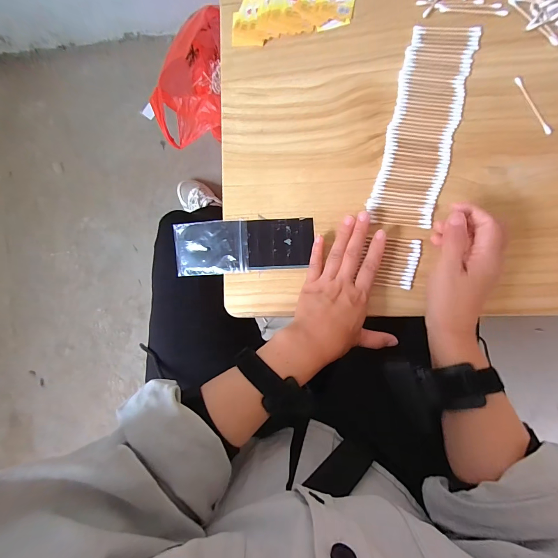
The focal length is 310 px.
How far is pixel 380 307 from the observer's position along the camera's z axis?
0.360 meters

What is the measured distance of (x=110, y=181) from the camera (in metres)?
0.974

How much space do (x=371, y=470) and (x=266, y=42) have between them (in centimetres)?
49.6

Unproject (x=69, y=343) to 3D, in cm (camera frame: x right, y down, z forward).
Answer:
(-72.5, 22.3, 106.5)

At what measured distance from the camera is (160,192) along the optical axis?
0.971 meters

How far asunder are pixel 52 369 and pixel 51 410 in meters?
0.153

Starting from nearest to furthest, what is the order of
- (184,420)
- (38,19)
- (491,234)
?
(184,420)
(491,234)
(38,19)

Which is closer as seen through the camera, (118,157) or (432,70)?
(432,70)

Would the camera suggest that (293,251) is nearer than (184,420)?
No

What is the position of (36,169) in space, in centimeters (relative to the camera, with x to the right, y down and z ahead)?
(-82.3, -37.3, 104.3)

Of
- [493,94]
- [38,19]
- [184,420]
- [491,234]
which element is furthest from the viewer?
[38,19]

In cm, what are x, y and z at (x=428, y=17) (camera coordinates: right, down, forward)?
(17.2, -30.0, 35.3)

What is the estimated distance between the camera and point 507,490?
0.221 meters

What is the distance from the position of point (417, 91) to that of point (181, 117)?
2.070 ft

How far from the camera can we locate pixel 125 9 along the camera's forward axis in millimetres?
933

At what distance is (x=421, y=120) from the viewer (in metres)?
0.352

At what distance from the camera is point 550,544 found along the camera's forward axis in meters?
0.203

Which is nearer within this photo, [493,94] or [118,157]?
[493,94]

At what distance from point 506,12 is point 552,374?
87.7 cm

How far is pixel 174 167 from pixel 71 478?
950 millimetres

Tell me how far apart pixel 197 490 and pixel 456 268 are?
27.7cm

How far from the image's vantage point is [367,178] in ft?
1.185

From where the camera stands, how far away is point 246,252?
0.379 m
